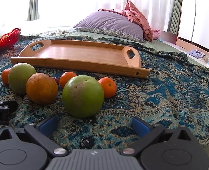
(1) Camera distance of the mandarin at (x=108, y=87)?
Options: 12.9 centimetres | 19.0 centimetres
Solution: 19.0 centimetres
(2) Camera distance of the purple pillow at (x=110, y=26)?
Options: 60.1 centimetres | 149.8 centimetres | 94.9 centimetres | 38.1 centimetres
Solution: 94.9 centimetres
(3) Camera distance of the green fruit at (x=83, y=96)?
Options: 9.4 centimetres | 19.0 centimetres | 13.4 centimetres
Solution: 13.4 centimetres
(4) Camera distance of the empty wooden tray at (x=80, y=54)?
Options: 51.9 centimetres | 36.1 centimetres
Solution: 36.1 centimetres
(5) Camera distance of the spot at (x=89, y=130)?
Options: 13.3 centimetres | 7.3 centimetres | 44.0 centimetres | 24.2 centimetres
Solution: 13.3 centimetres
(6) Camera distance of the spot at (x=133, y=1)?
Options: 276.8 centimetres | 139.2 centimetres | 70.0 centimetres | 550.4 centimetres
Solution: 139.2 centimetres
